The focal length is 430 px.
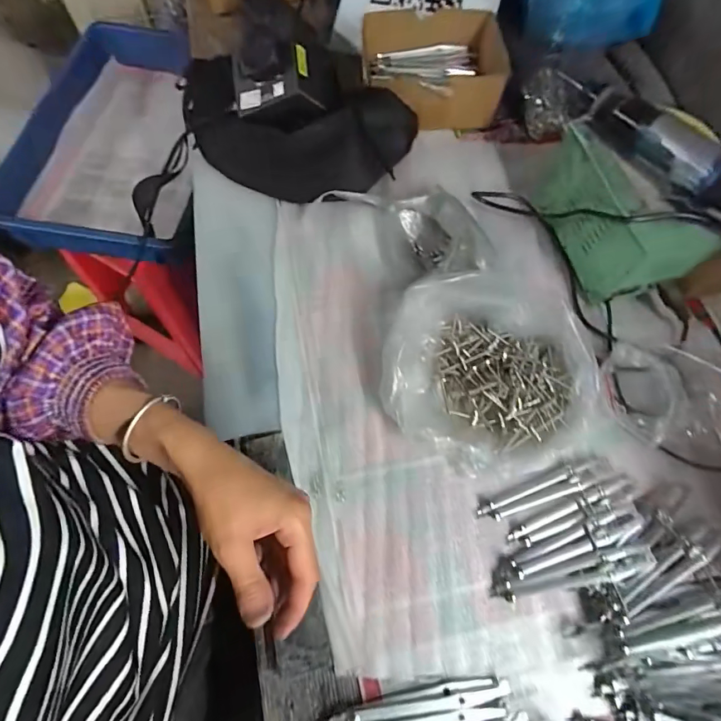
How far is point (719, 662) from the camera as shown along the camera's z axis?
1.001ft

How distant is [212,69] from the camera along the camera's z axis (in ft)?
1.706

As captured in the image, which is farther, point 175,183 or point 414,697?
point 175,183

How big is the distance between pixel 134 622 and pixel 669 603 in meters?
0.401

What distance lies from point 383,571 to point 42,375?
0.289 meters

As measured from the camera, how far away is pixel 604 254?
1.346 feet

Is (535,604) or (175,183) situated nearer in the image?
(535,604)

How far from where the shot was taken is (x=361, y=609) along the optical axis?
1.118 ft

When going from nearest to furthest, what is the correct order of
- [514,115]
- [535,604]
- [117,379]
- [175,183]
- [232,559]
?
1. [232,559]
2. [117,379]
3. [535,604]
4. [514,115]
5. [175,183]

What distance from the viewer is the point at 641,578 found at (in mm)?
333

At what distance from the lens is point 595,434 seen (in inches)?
15.66

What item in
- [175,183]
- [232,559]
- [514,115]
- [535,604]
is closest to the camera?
[232,559]

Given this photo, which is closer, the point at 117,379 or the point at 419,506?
the point at 117,379

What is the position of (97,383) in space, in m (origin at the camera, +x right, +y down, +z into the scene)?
(-0.183, 0.016, 0.300)

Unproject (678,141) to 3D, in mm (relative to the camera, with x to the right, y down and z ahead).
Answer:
(266, -183, 362)

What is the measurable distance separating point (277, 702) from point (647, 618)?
281mm

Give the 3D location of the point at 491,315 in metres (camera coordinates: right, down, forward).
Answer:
(0.123, -0.043, 0.408)

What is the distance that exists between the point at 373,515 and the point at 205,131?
457 millimetres

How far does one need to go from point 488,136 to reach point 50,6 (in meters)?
1.634

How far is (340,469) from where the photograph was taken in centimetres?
38.4

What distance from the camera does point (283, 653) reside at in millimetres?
317

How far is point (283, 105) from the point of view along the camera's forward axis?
445 millimetres

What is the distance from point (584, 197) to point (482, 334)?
0.161 m
